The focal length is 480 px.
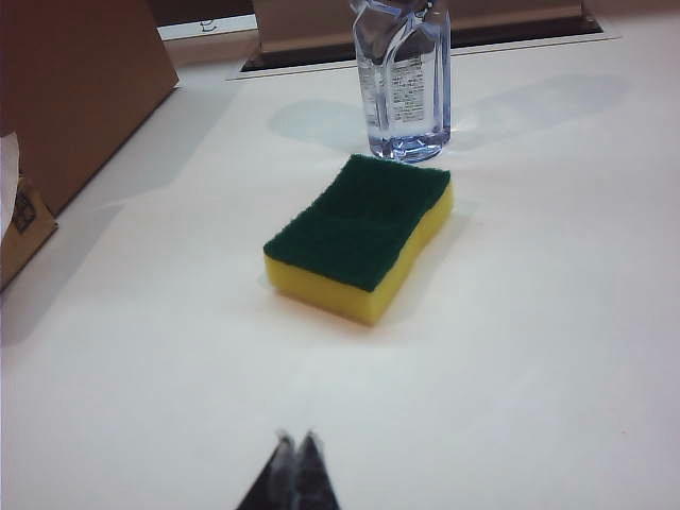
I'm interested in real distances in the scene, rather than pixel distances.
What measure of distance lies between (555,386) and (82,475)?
0.687 feet

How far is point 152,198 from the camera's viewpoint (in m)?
0.374

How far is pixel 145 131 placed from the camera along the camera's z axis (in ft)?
1.526

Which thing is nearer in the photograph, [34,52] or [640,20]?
[34,52]

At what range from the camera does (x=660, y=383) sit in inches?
7.97

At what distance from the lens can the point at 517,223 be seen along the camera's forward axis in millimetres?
288

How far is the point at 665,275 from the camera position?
0.797ft

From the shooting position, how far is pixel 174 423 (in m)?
0.225

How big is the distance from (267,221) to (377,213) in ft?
0.300

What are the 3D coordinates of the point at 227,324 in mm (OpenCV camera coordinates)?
(-65, 39, 265)

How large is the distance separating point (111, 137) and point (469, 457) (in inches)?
15.61

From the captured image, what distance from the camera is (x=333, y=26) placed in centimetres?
57.7

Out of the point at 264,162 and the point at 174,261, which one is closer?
the point at 174,261

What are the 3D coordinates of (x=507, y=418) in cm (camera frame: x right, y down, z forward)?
(6.7, 6.8, 20.1)

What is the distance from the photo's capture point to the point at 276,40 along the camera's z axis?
0.597m

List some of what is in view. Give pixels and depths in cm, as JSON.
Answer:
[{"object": "bottle", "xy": [401, 79], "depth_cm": 31.1}, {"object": "sponge", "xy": [360, 234], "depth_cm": 25.9}]

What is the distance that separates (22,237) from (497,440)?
324mm

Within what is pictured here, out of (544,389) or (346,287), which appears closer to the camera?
(544,389)
